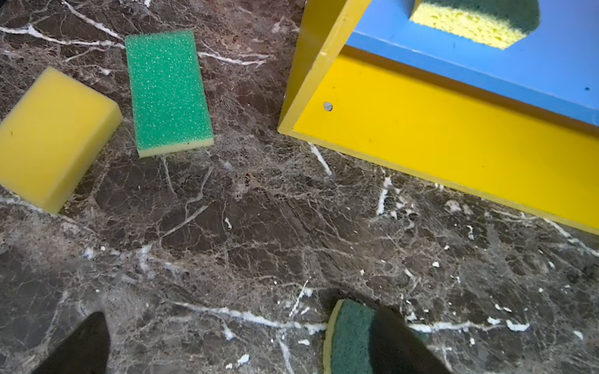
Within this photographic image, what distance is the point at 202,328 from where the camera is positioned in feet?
0.85

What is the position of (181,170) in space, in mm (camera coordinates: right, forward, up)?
(-109, 286, 14)

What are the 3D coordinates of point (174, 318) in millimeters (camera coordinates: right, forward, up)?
(-99, 256, -95)

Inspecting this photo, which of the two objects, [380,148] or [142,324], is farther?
[380,148]

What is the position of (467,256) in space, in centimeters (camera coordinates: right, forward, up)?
(14.9, 35.1, -5.7)

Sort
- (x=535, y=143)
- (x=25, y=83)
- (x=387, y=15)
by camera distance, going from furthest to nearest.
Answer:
(x=535, y=143)
(x=25, y=83)
(x=387, y=15)

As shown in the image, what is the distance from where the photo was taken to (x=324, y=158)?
334 mm

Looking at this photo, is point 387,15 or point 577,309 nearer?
point 387,15

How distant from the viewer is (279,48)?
35.6 cm

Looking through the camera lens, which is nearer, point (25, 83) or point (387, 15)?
point (387, 15)

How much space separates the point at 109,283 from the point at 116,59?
0.20 meters

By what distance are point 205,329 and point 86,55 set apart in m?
0.27

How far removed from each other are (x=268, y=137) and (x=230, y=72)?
0.08m

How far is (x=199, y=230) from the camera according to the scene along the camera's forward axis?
0.28m

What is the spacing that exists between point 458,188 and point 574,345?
147 millimetres

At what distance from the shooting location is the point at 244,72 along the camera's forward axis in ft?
1.09

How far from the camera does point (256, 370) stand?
26.6 centimetres

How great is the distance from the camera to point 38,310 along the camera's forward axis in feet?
0.74

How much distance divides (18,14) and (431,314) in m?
0.48

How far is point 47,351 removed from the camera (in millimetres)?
223

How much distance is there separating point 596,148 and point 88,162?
0.52 m

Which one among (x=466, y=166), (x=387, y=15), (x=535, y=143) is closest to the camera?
(x=387, y=15)

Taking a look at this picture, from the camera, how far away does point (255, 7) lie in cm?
36.3
